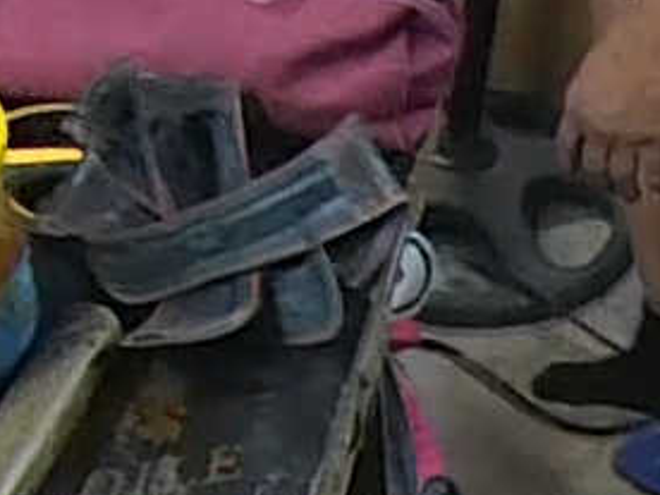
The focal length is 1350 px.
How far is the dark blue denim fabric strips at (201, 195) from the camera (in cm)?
47.1
